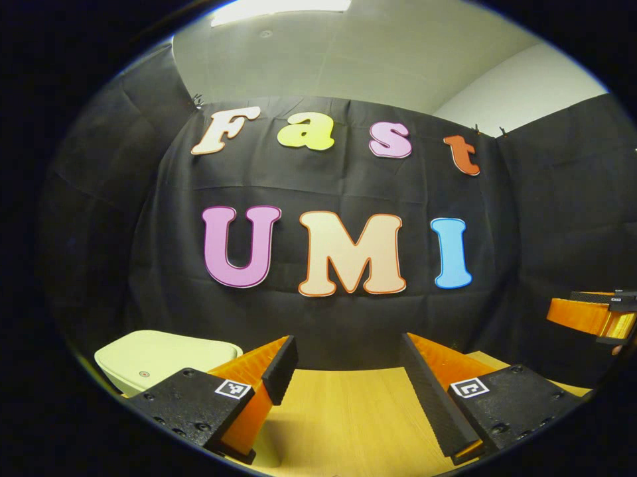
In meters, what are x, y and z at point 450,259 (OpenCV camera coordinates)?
(0.466, 0.085, 0.648)

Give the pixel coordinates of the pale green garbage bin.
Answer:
(156, 361)

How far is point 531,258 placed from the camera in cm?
51.6

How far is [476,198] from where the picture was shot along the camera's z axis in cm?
69.5

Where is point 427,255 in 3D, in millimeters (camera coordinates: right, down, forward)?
(377, 67, 665)

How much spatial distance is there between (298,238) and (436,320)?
589 mm

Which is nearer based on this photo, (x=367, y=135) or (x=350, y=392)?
(x=350, y=392)

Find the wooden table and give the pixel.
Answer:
(352, 417)

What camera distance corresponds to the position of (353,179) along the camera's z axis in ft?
2.389

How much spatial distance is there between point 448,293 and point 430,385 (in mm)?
717

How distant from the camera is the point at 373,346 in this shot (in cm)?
61.9

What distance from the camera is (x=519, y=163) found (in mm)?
615

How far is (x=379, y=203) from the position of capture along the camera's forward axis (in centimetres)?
70.4

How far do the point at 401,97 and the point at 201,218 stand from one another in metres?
2.398

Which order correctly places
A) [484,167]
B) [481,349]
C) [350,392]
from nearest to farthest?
[350,392] → [481,349] → [484,167]

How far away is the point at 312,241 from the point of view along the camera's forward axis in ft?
2.201

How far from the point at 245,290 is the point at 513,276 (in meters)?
1.016

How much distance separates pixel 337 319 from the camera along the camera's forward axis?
0.633 m

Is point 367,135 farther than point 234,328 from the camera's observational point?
Yes
